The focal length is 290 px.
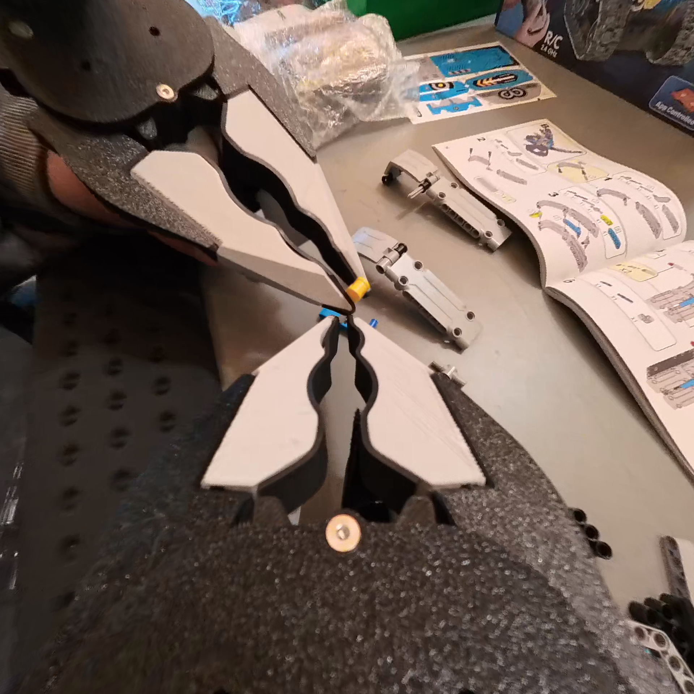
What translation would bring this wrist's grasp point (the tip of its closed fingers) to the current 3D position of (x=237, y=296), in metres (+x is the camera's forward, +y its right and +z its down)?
(0.060, -0.079, -0.022)

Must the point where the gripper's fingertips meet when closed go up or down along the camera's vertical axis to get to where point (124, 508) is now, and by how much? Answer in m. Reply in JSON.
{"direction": "down", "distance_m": 0.048}

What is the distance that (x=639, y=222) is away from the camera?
0.715 feet

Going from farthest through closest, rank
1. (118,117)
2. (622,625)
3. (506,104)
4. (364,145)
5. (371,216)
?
1. (506,104)
2. (364,145)
3. (371,216)
4. (118,117)
5. (622,625)

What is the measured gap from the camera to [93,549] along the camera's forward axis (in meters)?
0.131

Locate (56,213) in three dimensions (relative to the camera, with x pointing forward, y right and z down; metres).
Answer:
(0.178, -0.178, -0.082)

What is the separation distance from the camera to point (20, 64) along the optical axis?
0.098 m

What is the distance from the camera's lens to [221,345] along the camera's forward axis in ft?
0.644

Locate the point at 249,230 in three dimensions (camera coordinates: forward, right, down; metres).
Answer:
(0.122, -0.041, -0.049)

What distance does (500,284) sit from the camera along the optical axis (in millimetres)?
217

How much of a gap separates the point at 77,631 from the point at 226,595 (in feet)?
0.074

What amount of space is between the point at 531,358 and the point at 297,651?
7.98 inches

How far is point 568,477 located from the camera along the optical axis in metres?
0.162

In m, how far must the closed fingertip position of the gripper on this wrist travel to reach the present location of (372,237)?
0.079

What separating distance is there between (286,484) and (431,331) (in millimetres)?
158

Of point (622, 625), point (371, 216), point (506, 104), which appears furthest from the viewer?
point (506, 104)

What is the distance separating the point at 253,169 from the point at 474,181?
0.207 metres

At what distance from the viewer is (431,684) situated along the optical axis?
0.037 metres

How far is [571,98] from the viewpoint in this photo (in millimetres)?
317

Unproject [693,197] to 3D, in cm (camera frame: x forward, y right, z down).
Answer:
(25.2, 30.1, -12.9)

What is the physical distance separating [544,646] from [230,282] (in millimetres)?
229

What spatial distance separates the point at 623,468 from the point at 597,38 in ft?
1.421

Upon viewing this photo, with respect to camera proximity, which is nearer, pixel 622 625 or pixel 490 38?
pixel 622 625

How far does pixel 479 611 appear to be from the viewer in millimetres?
43

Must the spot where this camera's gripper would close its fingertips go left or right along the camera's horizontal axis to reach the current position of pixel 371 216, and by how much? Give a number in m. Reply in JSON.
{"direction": "right", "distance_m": 0.021}

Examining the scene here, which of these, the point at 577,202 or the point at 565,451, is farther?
the point at 577,202
